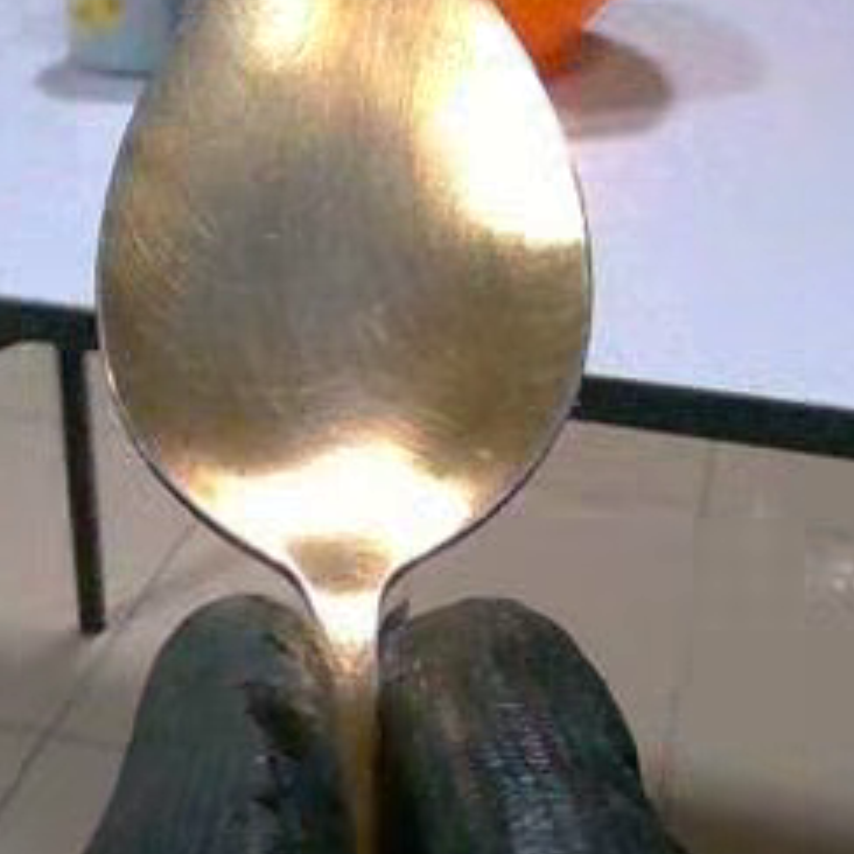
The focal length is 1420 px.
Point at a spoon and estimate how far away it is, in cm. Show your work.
Pixel: (341, 260)
Edge pixels: (101, 314), (528, 469)
Apparent span = sqrt((528 - 101)^2 + (469 - 314)^2) = 454 px
Physical span ≈ 3.7 cm
Depth = focal length * physical span / apparent span = 1420 * 3.7 / 454 = 11.6 cm
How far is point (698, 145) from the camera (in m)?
0.511
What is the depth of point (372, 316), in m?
0.114
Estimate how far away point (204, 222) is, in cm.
11.4
